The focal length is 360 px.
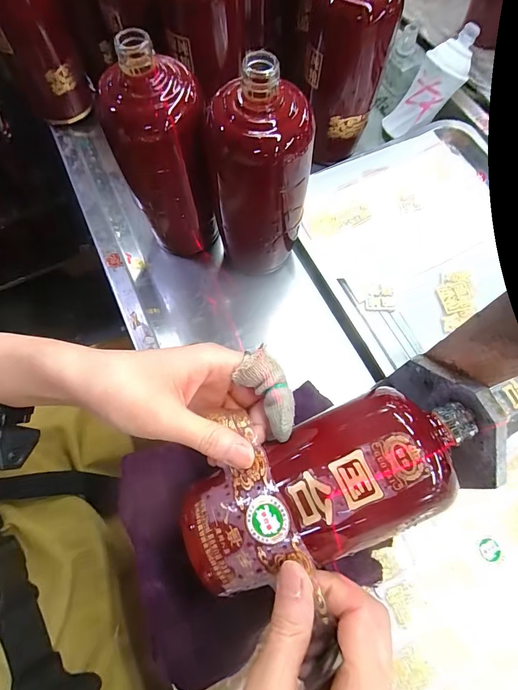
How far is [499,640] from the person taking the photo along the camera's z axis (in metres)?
0.269

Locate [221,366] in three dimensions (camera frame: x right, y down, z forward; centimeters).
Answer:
(-2.4, 1.4, 23.0)

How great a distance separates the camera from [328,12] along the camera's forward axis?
0.340 m

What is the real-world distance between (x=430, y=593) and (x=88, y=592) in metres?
0.301

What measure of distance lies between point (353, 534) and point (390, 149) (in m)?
0.425

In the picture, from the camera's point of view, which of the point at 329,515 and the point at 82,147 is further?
the point at 82,147

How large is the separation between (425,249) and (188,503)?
35.8 centimetres

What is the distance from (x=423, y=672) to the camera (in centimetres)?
26.1

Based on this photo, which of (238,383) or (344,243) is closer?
(238,383)

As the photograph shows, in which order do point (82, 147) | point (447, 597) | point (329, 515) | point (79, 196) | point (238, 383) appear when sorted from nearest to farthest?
point (329, 515) → point (238, 383) → point (447, 597) → point (79, 196) → point (82, 147)

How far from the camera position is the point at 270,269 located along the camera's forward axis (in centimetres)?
39.0

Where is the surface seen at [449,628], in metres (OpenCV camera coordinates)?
(0.146, 0.216, 0.273)

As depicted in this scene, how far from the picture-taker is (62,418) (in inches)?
17.00

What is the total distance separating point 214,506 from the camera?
0.218m

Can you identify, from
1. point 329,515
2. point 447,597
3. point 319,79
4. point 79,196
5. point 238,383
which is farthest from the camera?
point 79,196

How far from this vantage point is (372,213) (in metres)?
0.416

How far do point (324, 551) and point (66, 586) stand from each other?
0.241 metres

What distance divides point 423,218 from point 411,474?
0.333m

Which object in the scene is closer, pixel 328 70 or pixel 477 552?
pixel 477 552

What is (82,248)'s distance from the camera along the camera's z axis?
1.136 meters

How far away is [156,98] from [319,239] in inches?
8.30

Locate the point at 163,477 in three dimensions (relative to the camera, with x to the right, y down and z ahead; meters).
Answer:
(-0.072, 0.100, 0.270)

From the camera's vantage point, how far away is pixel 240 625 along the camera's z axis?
0.794 feet
